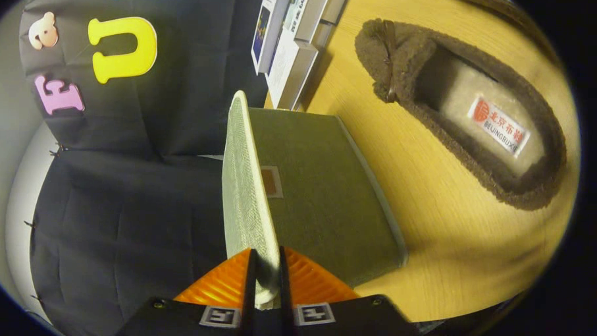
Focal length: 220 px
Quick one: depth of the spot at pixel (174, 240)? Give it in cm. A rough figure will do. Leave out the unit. 73
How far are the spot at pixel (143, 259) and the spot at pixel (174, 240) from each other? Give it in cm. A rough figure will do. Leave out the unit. 17
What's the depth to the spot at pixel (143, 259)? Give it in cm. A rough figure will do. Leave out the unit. 61
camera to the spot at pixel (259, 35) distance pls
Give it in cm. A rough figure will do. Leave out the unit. 45
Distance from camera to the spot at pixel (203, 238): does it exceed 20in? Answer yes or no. Yes.
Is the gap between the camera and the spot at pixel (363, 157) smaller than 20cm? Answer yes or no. No.
